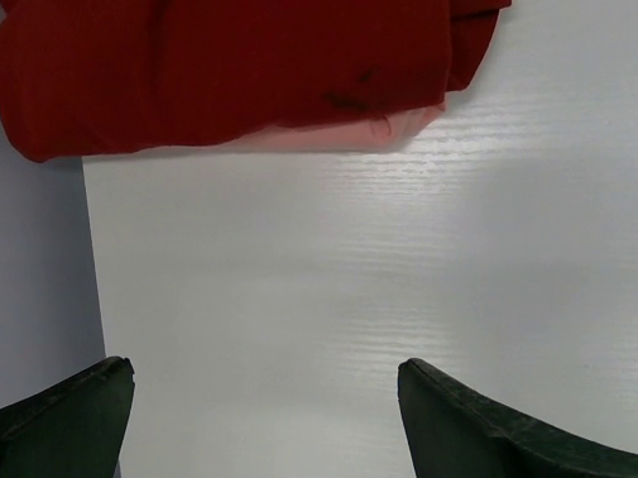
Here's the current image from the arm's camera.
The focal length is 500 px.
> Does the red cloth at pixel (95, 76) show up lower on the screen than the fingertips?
No.
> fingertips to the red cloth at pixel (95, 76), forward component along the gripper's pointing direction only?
That'd be 0.134 metres.
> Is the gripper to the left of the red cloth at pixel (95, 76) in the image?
No.
